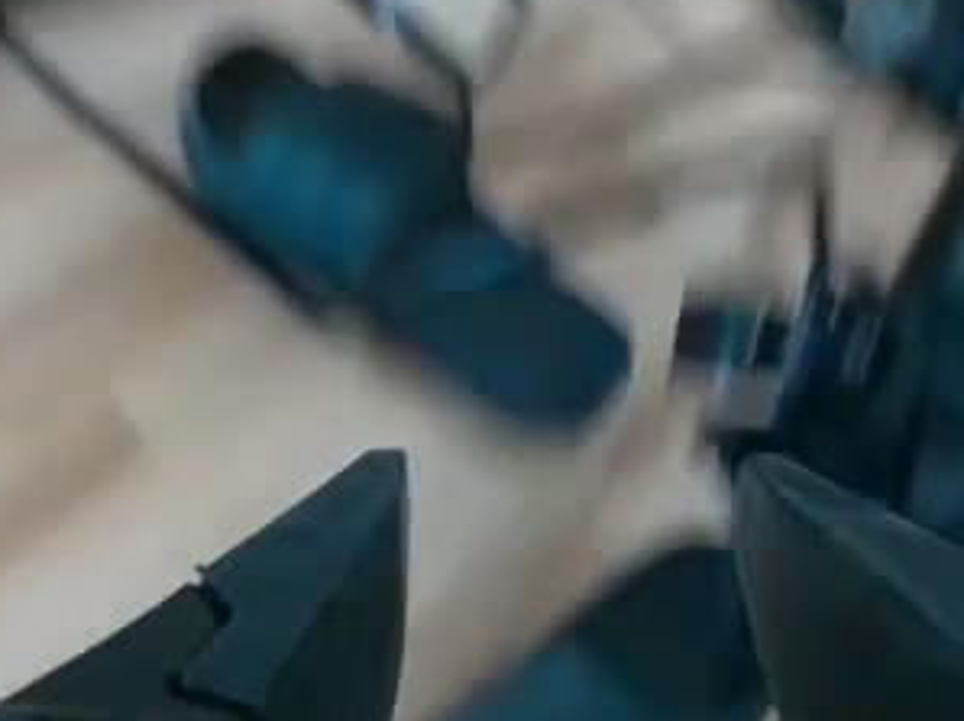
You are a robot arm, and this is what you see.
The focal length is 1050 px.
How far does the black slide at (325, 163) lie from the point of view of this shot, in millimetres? 428 millimetres
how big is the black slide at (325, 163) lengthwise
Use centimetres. 22.9 centimetres
